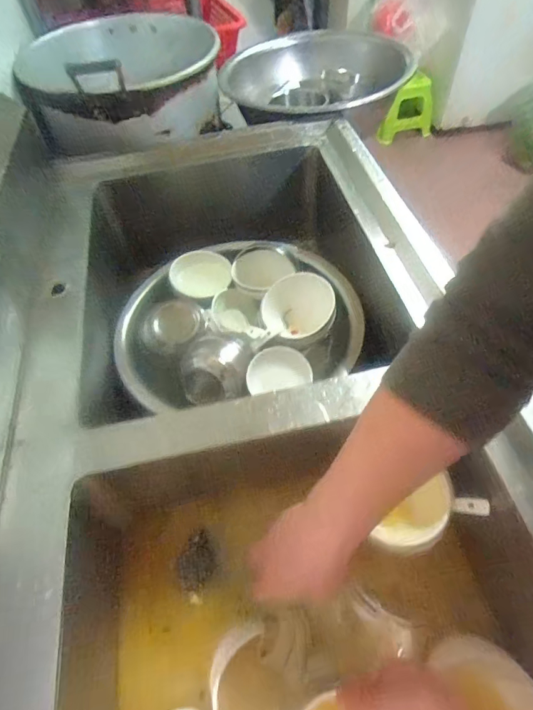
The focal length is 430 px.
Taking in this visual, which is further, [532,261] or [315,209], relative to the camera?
[315,209]

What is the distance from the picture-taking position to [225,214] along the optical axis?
2.941ft

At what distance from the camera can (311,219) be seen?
3.069ft

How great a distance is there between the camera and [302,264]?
2.444ft

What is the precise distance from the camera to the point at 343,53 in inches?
39.68

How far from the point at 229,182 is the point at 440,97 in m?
2.08

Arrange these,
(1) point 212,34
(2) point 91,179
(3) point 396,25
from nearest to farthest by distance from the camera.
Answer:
(2) point 91,179 → (1) point 212,34 → (3) point 396,25

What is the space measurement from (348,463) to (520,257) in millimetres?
211

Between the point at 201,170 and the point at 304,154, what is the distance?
200mm

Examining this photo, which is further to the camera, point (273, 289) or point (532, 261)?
point (273, 289)

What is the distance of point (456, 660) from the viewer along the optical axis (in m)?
0.43

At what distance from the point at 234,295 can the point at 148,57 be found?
27.52 inches

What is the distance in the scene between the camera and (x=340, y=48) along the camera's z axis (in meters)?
1.01

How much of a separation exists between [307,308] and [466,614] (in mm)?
434

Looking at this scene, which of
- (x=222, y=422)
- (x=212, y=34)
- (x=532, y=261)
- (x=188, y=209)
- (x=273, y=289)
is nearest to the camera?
(x=532, y=261)

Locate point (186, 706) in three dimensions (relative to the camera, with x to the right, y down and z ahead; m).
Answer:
(-0.085, 0.371, 0.451)

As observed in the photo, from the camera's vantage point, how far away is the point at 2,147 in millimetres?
677

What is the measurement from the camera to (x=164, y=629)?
490 mm

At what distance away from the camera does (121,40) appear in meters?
0.95

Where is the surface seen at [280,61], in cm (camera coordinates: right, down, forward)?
(3.5, -72.8, 106.0)

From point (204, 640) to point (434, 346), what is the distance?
0.42 metres

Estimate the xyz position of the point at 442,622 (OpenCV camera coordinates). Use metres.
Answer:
(0.185, 0.282, 0.449)

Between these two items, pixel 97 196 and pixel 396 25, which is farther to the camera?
pixel 396 25
